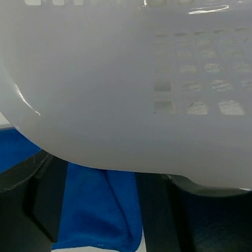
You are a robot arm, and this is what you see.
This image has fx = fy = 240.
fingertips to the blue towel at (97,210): 101 mm
